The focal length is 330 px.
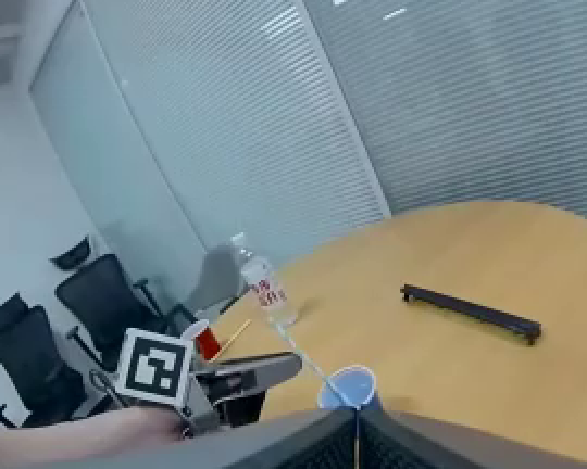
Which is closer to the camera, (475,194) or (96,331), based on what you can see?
(475,194)

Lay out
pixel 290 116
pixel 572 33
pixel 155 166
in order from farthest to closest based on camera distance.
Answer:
1. pixel 155 166
2. pixel 290 116
3. pixel 572 33

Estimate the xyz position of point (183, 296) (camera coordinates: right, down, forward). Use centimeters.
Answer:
(-77.0, 42.2, 228.6)

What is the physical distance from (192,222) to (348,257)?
1.173 metres

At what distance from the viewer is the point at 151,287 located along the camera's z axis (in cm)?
249.9

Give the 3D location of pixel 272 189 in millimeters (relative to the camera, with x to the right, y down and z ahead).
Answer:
(-91, -192, 1431)

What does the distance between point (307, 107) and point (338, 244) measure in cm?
51.9

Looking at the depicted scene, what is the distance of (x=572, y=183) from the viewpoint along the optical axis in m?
0.795

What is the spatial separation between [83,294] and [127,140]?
1248 millimetres

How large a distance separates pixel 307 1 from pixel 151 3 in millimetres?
795

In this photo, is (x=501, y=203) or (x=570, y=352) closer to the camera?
(x=570, y=352)

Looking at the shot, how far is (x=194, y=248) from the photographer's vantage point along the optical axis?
6.362 feet

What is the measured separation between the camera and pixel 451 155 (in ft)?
3.209

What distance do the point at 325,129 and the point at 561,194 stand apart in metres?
0.852

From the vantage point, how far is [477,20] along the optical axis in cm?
75.3

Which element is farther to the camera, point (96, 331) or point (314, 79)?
point (96, 331)

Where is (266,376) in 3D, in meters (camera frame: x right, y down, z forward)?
(-0.034, 0.158, 0.355)

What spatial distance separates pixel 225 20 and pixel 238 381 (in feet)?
4.250

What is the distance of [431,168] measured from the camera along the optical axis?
40.77 inches

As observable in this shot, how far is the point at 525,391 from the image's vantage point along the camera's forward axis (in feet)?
0.963

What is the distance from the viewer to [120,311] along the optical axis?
2.391 meters

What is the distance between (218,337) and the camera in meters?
0.837

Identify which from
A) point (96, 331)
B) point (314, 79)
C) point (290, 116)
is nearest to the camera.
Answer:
point (314, 79)
